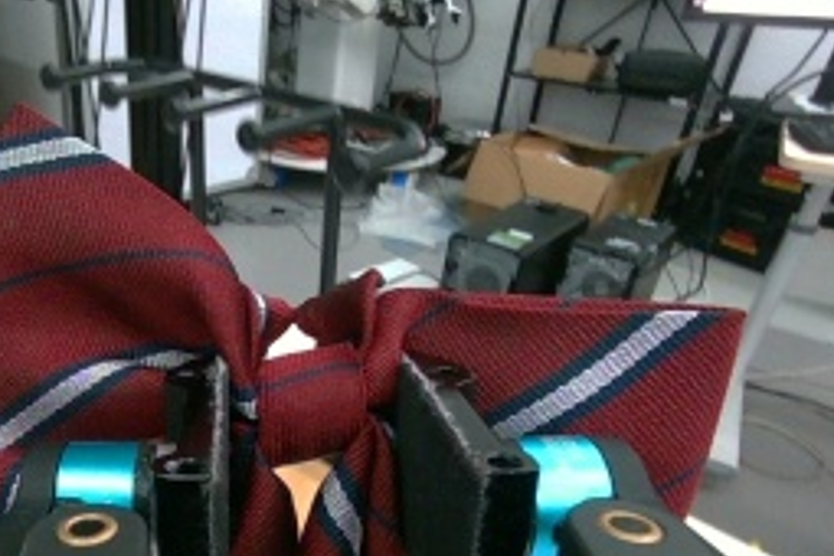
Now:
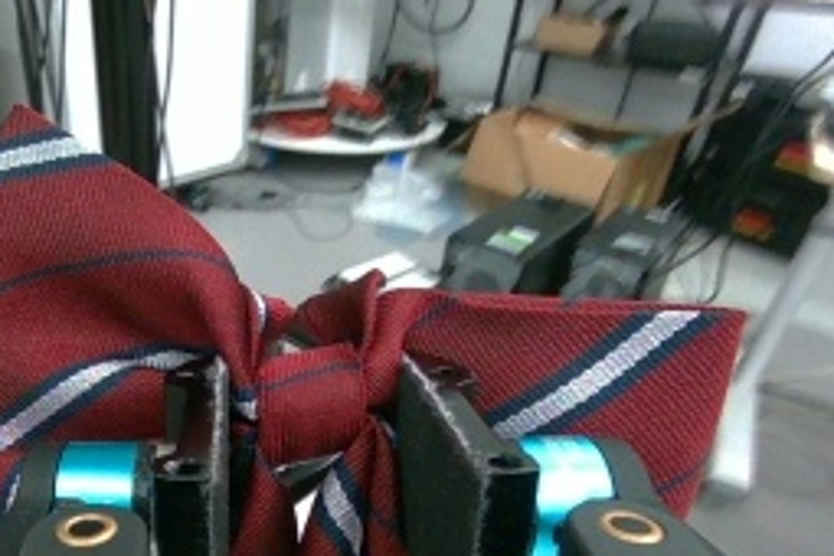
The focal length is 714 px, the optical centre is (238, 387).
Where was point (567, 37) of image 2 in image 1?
[562, 66]
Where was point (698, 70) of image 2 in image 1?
[686, 95]
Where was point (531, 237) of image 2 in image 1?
[529, 235]
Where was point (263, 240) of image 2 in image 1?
[272, 252]
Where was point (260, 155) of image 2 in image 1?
[270, 174]
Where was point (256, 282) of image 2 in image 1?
[258, 284]
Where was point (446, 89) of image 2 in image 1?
[448, 116]
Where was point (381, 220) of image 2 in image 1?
[386, 234]
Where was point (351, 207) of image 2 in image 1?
[358, 223]
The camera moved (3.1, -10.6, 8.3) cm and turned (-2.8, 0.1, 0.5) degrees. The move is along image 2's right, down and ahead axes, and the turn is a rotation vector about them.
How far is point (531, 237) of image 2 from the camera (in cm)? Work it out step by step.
Same point in image 1: (529, 235)
Lens distortion: small
With the camera's turn undone = (529, 235) rotated by (2.8, -0.1, -0.5) degrees = (529, 196)
Parallax in y = 196 - 237 = -41 px
Pixels from centre = 196 - 387 = -191 px
Depth = (focal length · move down - pixels from centre · move ahead) / parallax = (714 · (-10.6) - (-191) · 8.3) / (-41) = (-7568.4 - (-1585.3)) / (-41) = -5983.1 / (-41) = 145.9 cm
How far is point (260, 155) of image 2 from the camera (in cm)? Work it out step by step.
Same point in image 1: (270, 174)
Lens distortion: small
With the camera's turn undone = (270, 174) rotated by (2.8, -0.1, -0.5) degrees = (267, 135)
Parallax in y = 135 - 155 = -20 px
Pixels from centre = 135 - 387 = -252 px
Depth = (focal length · move down - pixels from centre · move ahead) / parallax = (714 · (-10.6) - (-252) · 8.3) / (-20) = (-7568.4 - (-2091.6)) / (-20) = -5476.8 / (-20) = 273.8 cm
